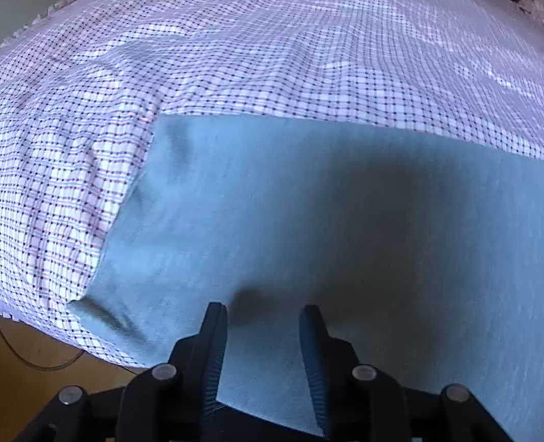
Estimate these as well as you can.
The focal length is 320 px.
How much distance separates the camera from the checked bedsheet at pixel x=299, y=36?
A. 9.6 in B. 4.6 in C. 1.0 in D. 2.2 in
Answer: A.
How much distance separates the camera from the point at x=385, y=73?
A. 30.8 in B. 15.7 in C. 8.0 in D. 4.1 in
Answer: C.
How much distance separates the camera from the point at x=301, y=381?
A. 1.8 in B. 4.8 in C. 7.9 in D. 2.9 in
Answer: B.
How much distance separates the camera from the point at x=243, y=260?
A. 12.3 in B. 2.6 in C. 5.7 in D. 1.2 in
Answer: C.
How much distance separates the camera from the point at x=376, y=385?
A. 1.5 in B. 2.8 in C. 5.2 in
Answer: B.
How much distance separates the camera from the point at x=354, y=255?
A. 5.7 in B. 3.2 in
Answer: A.
